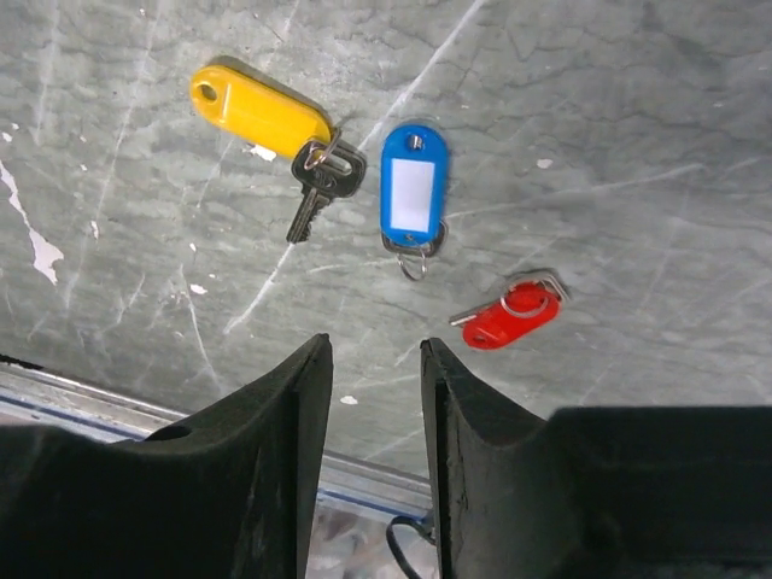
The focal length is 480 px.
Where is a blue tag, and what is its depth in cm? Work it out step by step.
Location: (414, 159)
Edges: (382, 184), (446, 186)
Apparent size = sqrt((446 - 382)**2 + (186 - 184)**2) = 64 px
True size ~ 2.2 cm
Distance from the camera = focal length * true size / apparent size = 480 * 2.2 / 64 = 16.5 cm
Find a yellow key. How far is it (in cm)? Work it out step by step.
Location: (237, 103)
Edges: (191, 82), (311, 138)
Apparent size = sqrt((311 - 191)**2 + (138 - 82)**2) = 132 px
True size ~ 4.2 cm
Distance from the camera = focal length * true size / apparent size = 480 * 4.2 / 132 = 15.3 cm
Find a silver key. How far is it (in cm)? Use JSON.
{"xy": [335, 177], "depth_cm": 17.2}
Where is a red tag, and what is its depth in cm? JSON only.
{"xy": [495, 328], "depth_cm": 20.9}
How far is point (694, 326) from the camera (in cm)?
19.3
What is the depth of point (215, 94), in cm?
15.8
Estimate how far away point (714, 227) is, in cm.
16.0
